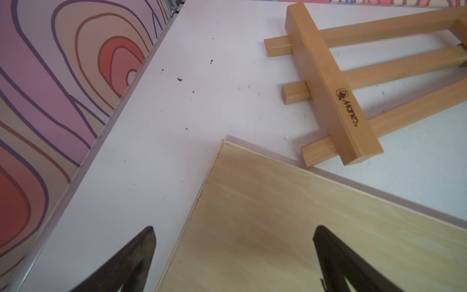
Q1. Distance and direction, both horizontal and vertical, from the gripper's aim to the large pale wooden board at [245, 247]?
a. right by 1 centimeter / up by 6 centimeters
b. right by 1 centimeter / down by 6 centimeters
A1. b

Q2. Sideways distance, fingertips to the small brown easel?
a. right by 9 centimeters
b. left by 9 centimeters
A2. a

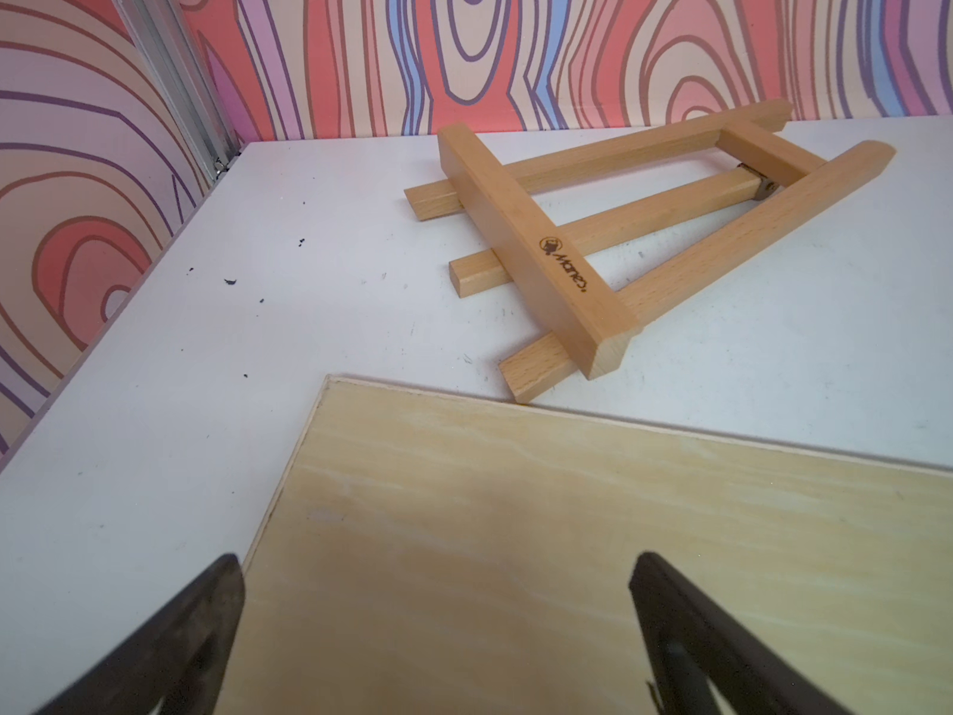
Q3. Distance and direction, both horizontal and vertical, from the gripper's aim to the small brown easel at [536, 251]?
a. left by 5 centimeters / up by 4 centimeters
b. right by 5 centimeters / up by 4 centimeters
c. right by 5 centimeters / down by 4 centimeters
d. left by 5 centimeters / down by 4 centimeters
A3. b

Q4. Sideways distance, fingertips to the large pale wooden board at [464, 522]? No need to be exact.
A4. Right by 1 centimeter.

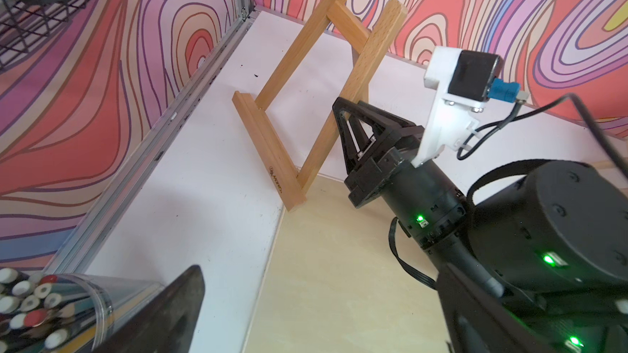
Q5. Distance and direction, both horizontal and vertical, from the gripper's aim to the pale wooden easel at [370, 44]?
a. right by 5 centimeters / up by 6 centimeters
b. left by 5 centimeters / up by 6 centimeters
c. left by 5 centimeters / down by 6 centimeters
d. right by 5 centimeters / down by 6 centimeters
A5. a

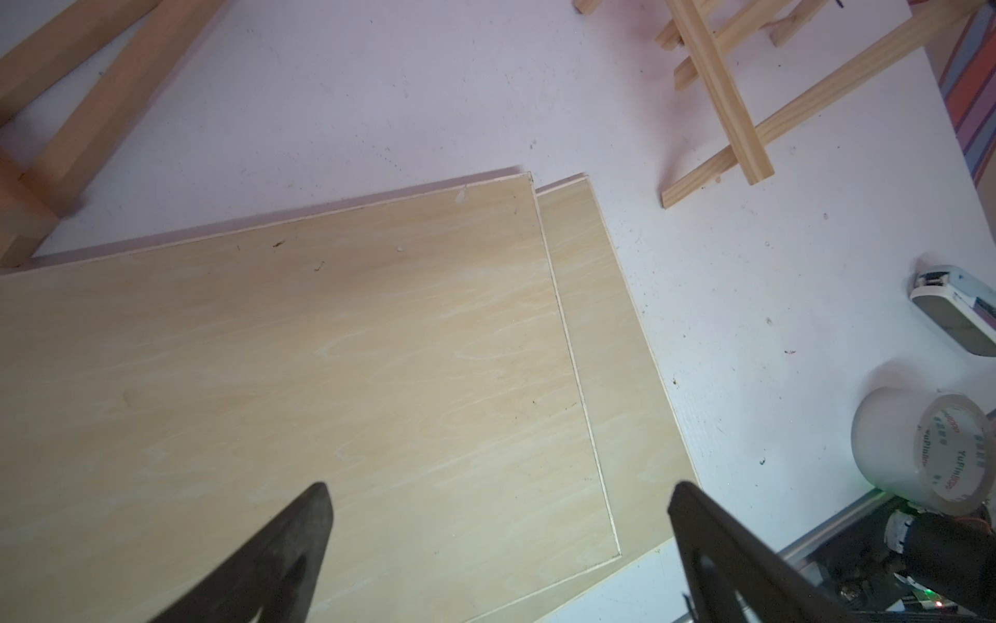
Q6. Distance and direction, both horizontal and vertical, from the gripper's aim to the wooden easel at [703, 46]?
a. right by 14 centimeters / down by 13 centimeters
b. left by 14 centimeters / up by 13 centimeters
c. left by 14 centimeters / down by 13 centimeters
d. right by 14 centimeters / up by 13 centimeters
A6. d

